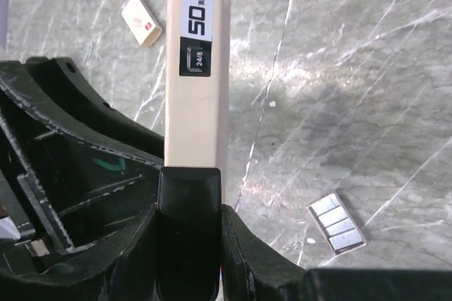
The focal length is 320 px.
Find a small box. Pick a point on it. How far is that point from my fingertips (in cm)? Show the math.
Where the fingertips would meet: at (189, 210), depth: about 14.9 cm
Small box: at (144, 25), depth: about 37.5 cm
Ahead = object depth - fingertip depth = 37.5 - 14.9 = 22.6 cm
Right of the fingertips: about -6.3 cm
Down from the fingertips: about -19.3 cm
Distance = sqrt(ahead^2 + right^2 + down^2) = sqrt(22.6^2 + (-6.3)^2 + (-19.3)^2) = 30.4 cm
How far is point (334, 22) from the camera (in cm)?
28.3
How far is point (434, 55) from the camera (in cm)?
24.8
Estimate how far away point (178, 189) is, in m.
0.13
